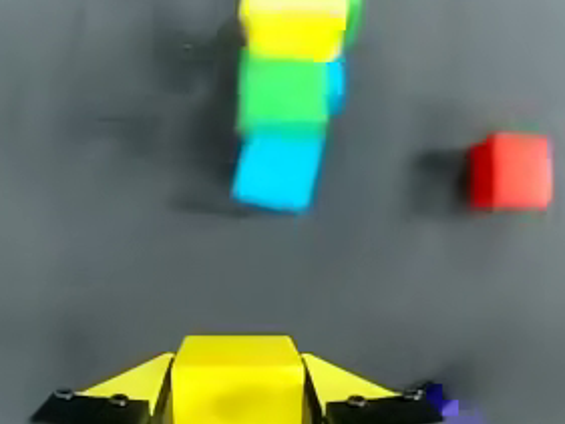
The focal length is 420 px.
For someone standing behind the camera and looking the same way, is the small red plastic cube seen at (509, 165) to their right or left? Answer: right
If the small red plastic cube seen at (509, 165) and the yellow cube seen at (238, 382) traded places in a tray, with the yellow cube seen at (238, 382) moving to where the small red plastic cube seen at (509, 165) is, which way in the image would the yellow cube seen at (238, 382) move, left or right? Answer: right
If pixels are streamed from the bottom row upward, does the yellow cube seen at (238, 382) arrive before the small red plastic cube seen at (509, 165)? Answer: yes
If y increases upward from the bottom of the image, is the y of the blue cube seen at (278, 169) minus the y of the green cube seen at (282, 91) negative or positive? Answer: negative
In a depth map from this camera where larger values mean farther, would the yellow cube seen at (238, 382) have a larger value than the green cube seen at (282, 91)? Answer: no
